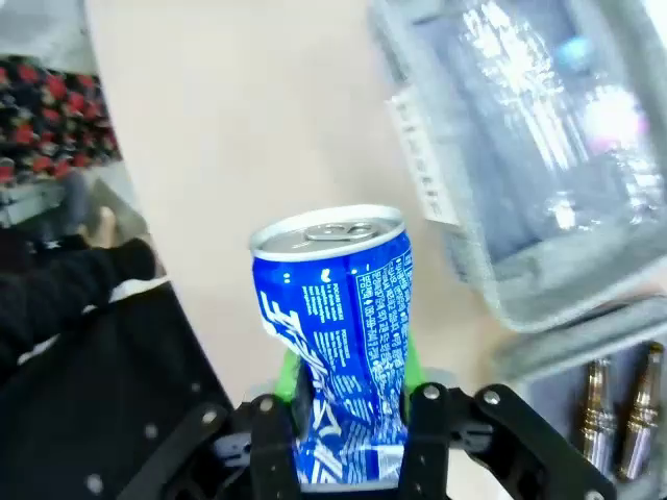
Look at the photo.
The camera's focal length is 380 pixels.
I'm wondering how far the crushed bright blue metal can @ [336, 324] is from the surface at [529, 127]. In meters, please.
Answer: Around 0.282 meters.
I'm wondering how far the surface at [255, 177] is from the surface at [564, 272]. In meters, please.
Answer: Around 0.302 meters.
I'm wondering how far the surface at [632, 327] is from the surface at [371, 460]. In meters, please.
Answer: Around 0.292 meters.
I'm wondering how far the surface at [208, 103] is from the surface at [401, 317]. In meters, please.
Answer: Around 0.334 meters.
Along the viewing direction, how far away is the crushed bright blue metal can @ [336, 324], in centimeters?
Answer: Around 10.7 centimeters.
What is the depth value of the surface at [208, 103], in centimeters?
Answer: Around 35.3 centimeters.
